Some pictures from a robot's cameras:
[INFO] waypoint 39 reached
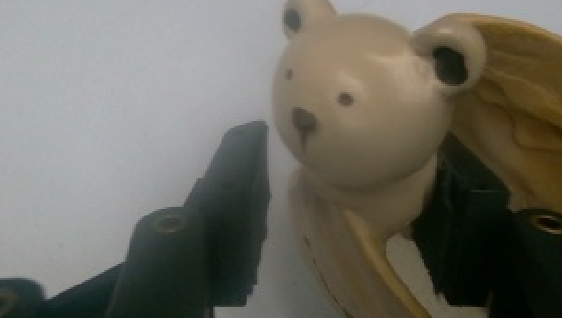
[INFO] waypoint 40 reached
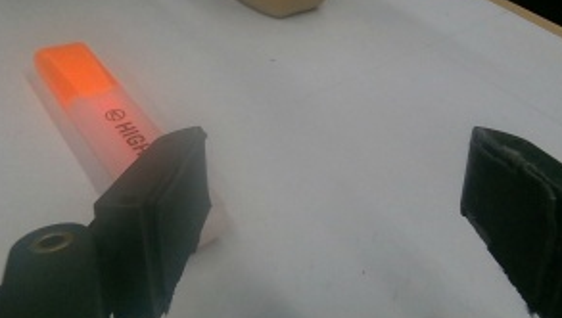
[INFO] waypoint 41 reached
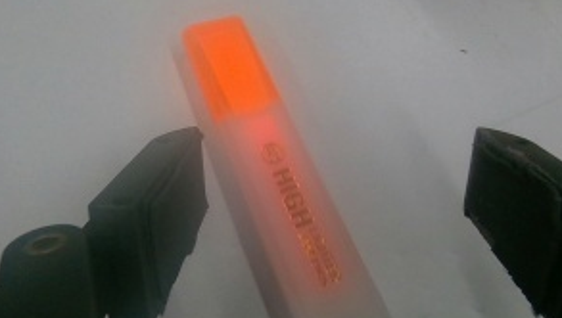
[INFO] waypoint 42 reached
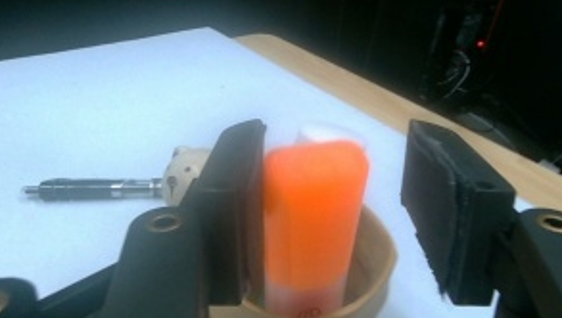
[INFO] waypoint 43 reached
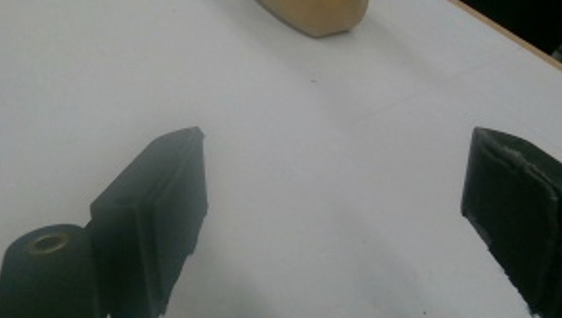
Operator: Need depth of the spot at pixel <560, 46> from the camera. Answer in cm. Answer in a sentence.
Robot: The spot at pixel <560, 46> sits about 139.0 cm away.
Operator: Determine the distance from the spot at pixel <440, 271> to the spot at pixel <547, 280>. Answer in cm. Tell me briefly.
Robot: Roughly 9.5 cm in a straight line.
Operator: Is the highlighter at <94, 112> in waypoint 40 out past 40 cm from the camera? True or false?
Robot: false
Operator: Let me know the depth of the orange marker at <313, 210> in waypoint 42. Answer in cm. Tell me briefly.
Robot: About 9.3 cm from the camera.
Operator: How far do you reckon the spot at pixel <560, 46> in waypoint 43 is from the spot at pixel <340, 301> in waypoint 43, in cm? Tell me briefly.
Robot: Just about 163.6 cm.
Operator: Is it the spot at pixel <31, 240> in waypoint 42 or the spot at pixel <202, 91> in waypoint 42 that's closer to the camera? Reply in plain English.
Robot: The spot at pixel <31, 240> in waypoint 42, by the look of it.
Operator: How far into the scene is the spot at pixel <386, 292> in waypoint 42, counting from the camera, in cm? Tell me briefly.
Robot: 13.8 cm or so.
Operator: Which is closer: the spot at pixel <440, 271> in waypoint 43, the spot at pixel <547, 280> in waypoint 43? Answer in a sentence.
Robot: It's the spot at pixel <547, 280> in waypoint 43.
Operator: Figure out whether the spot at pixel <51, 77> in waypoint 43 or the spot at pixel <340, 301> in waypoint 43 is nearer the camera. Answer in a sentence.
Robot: That's the spot at pixel <340, 301> in waypoint 43.
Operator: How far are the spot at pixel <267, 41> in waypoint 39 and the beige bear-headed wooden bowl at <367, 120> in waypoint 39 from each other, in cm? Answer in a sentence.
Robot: They're about 11.9 cm apart.
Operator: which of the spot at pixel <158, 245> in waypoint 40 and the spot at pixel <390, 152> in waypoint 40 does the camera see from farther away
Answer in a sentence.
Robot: It's the spot at pixel <390, 152> in waypoint 40.
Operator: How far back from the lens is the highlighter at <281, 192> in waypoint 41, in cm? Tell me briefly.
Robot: 12.5 cm from the camera.
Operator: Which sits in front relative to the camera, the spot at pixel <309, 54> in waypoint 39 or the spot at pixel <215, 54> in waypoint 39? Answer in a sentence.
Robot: It looks like the spot at pixel <309, 54> in waypoint 39 is nearer.
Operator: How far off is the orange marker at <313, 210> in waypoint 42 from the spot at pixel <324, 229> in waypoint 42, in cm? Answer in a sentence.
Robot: They're about 0.6 cm apart.
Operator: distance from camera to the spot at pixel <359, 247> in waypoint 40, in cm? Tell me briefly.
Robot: 15.7 cm.
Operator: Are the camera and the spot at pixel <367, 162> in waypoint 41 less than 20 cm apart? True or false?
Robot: true
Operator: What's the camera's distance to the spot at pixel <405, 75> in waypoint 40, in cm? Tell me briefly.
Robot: About 25.5 cm.
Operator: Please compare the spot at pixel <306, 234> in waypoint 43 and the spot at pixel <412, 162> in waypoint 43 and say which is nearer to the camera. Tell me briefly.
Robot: The spot at pixel <306, 234> in waypoint 43, it seems.
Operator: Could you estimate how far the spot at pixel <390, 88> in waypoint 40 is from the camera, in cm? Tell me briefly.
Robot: 24.1 cm or so.
